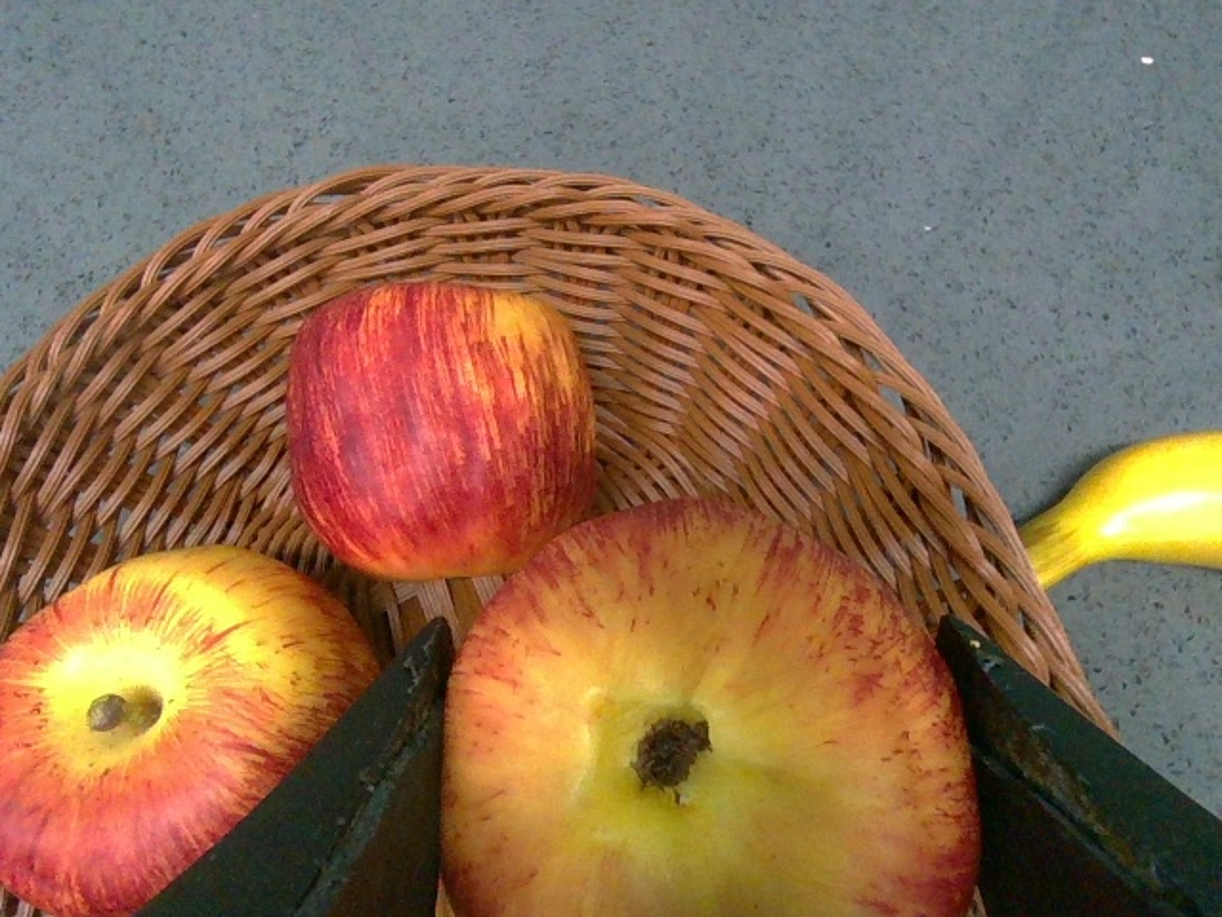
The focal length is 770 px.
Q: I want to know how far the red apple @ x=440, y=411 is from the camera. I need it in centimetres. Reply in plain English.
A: In this image, the depth of the red apple @ x=440, y=411 is roughly 15.1 centimetres.
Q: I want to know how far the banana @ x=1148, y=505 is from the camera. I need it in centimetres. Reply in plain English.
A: In this image, the depth of the banana @ x=1148, y=505 is roughly 20.6 centimetres.
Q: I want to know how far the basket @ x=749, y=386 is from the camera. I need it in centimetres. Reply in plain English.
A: In this image, the depth of the basket @ x=749, y=386 is roughly 19.9 centimetres.
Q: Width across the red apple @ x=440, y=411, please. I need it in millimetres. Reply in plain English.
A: The width across the red apple @ x=440, y=411 works out to 66 millimetres.
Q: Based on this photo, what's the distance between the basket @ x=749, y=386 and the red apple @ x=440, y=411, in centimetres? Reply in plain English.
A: Going straight from the basket @ x=749, y=386 to the red apple @ x=440, y=411 covers 8.5 centimetres.
